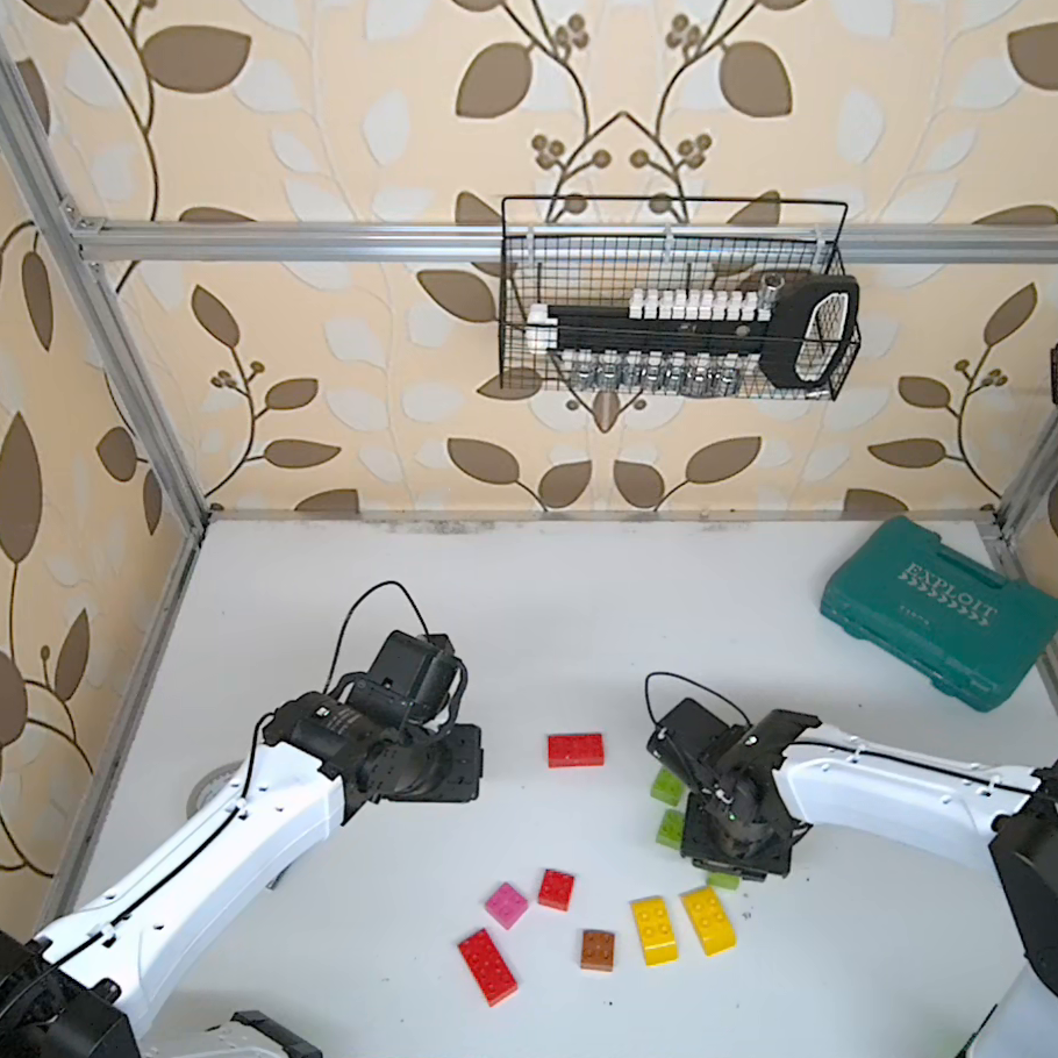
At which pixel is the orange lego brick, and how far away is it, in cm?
(597, 949), 83.7 cm
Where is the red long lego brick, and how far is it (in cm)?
(567, 750), 97.3 cm
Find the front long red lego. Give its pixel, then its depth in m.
(478, 951), 0.835 m
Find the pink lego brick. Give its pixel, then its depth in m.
(507, 903), 0.867 m
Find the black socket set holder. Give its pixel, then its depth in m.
(795, 331), 0.851 m
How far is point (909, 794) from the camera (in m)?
0.551
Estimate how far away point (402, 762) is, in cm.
60.9
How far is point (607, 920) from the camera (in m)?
0.872
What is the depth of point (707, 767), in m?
0.720
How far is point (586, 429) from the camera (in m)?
1.151
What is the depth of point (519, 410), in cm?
112.6
